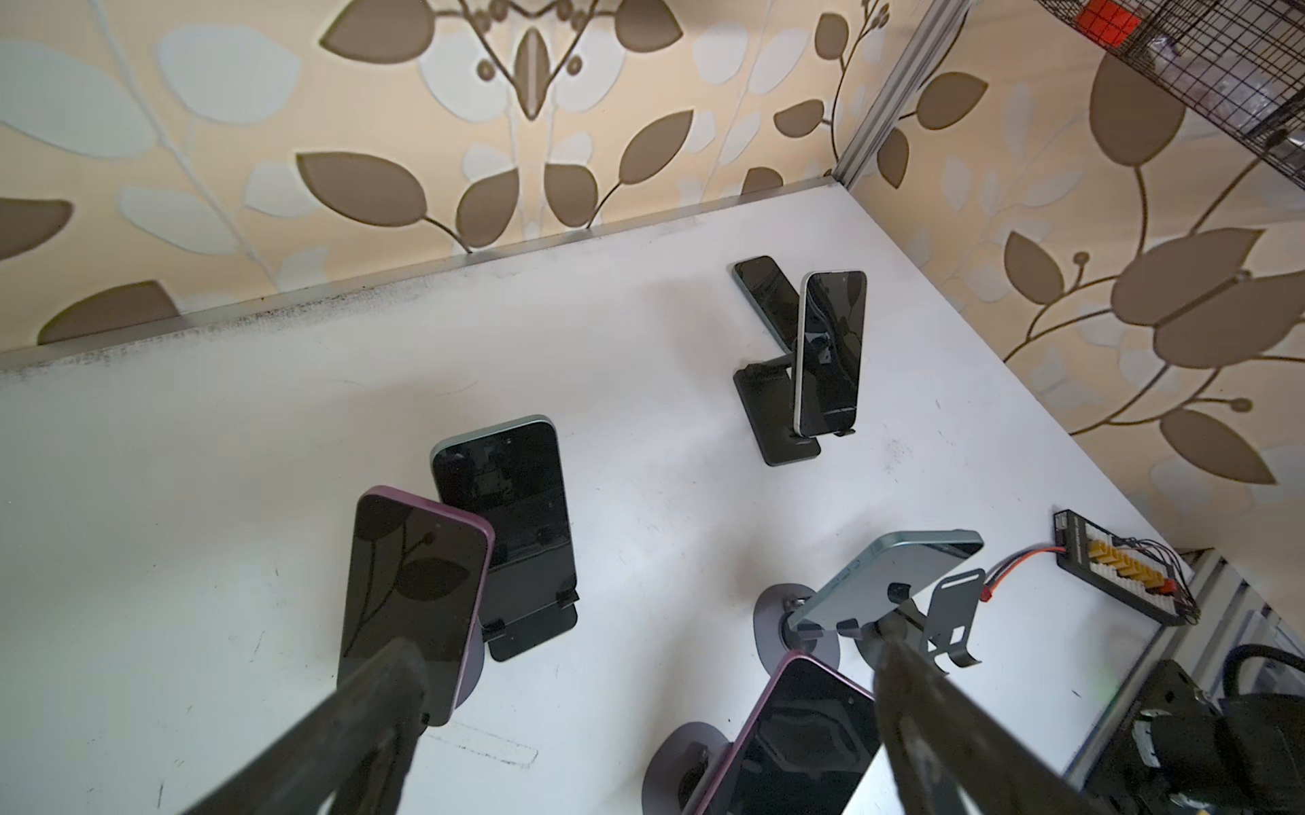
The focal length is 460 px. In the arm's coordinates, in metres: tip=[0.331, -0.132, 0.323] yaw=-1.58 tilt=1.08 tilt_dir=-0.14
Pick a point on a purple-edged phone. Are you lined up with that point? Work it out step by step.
Purple-edged phone: at (413, 600)
Going straight down, the gripper lands at: (558, 712)
Offset right in the image ≈ -0.091 m
Offset up in the image ≈ 0.045 m
Image right, in the arm's axes = (cos(yaw), sin(yaw)) = (cos(-1.58), sin(-1.58)) = (-0.009, -1.000)
Image up, in the arm's axes = (-sin(yaw), cos(yaw)) = (1.000, -0.009)
Move = offset right × image right + offset up × image up = -0.091 × (-0.009, -1.000) + 0.045 × (1.000, -0.009) = (0.046, 0.091) m
Goal = tip + move = (0.331, -0.132) + (0.046, 0.091) = (0.377, -0.041) m
Length of the move = √(0.046² + 0.091²) = 0.102 m
Lined up (within 0.02 m)? 0.102 ≥ 0.02, so no
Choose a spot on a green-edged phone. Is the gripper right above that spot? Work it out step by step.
Green-edged phone: at (505, 508)
Going straight down, the gripper lands at: (558, 712)
Offset right in the image ≈ -0.051 m
Offset up in the image ≈ 0.096 m
Image right, in the arm's axes = (cos(yaw), sin(yaw)) = (cos(-1.58), sin(-1.58)) = (-0.009, -1.000)
Image up, in the arm's axes = (-sin(yaw), cos(yaw)) = (1.000, -0.009)
Move = offset right × image right + offset up × image up = -0.051 × (-0.009, -1.000) + 0.096 × (1.000, -0.009) = (0.096, 0.050) m
Goal = tip + move = (0.331, -0.132) + (0.096, 0.050) = (0.427, -0.082) m
Length of the move = √(0.096² + 0.050²) = 0.108 m
Lined up (within 0.02 m)? 0.108 ≥ 0.02, so no
